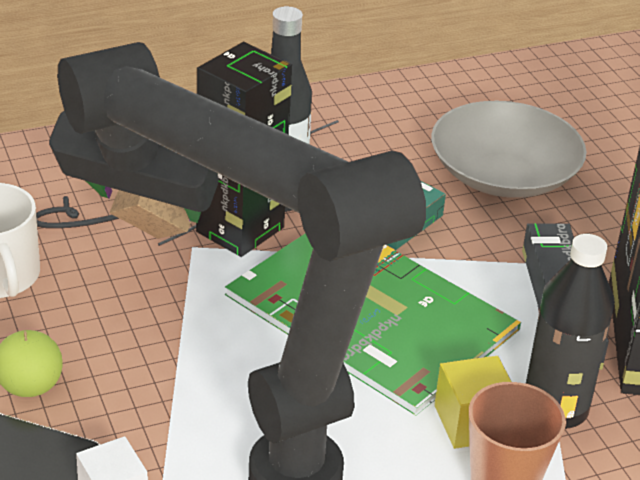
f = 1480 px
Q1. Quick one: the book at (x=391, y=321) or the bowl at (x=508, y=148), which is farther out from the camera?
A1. The bowl.

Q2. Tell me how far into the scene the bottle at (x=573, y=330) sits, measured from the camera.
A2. Approx. 1.32 meters.

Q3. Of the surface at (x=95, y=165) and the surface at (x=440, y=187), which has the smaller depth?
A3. The surface at (x=95, y=165).

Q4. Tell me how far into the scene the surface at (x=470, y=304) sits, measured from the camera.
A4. Approx. 1.51 meters.

